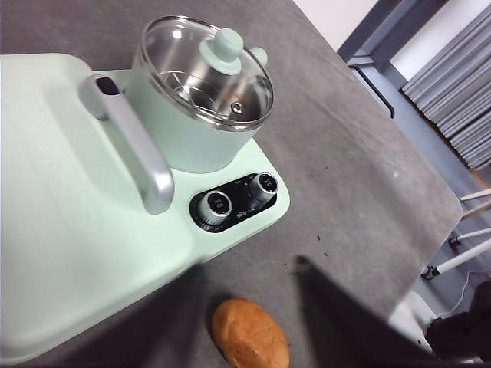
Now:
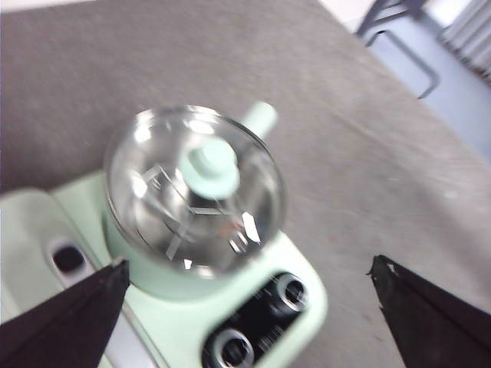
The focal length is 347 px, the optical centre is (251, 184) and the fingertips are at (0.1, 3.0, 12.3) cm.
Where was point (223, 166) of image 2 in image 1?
[236, 48]
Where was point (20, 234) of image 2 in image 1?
[61, 77]
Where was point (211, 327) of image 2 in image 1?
[200, 189]
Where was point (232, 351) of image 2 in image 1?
[216, 200]
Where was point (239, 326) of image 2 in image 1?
[224, 191]
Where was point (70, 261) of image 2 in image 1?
[108, 87]
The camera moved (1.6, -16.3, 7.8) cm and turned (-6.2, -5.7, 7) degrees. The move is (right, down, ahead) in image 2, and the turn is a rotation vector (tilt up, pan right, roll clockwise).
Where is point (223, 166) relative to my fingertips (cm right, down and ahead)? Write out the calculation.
Match in image 1: (236, 48)
Lens distortion: small
Corrected for the turn = (236, 48) rotated by (6.2, 5.7, -7) degrees = (251, 4)
Disparity in y = 4 − 166 = -162 px
Pixels from centre = 4 − 184 = -180 px
Depth = (focal length × move down − pixels from centre × move ahead) / disparity = (347 × (-16.3) − (-180) × 7.8) / (-162) = (-5656.1 − (-1404)) / (-162) = -4252.1 / (-162) = 26.2 cm
Right of the camera = (x − centre x) × depth / focal length = (223 − 251) × 26.2 / 347 = -2.1 cm
Down from the camera = (y − centre y) × depth / focal length = (166 − 184) × 26.2 / 347 = -1.4 cm
Offset = (right, down, depth) − fingertips = (-2.1, -1.4, 26.2) − (0.1, 3.0, 12.3) = (-2.2, -4.4, 13.9) cm
Between the fingers? no
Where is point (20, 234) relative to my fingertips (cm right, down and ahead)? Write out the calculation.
Match in image 1: (61, 77)
Lens distortion: small
Corrected for the turn = (61, 77) rotated by (6.2, 5.7, -7) degrees = (84, 63)
Disparity in y = 63 − 234 = -171 px
Pixels from centre = 63 − 184 = -121 px
Depth = (focal length × move down − pixels from centre × move ahead) / disparity = (347 × (-16.3) − (-121) × 7.8) / (-171) = (-5656.1 − (-943.8)) / (-171) = -4712.3 / (-171) = 27.6 cm
Right of the camera ≈ -18.2 cm
Down from the camera ≈ 4.0 cm
Offset = (right, down, depth) − fingertips = (-18.2, 4.0, 27.6) − (0.1, 3.0, 12.3) = (-18.3, 1.0, 15.3) cm
Between the fingers? no
